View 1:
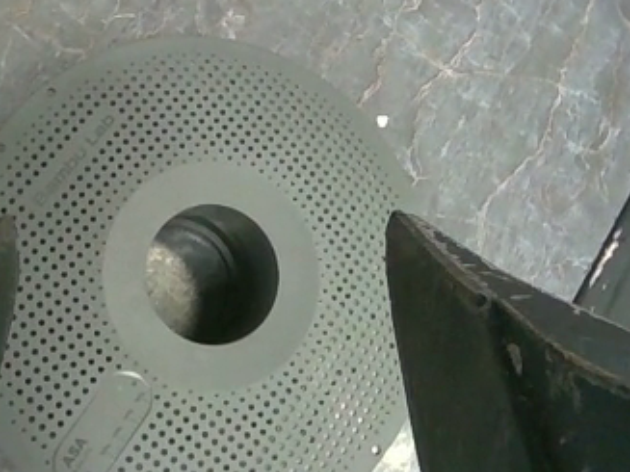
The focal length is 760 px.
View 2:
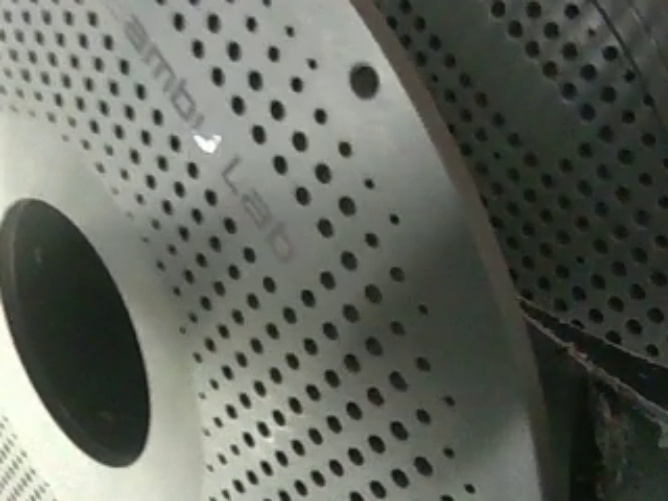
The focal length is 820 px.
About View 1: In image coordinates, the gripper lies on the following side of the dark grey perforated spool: right.
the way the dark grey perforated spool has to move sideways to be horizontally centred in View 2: left.
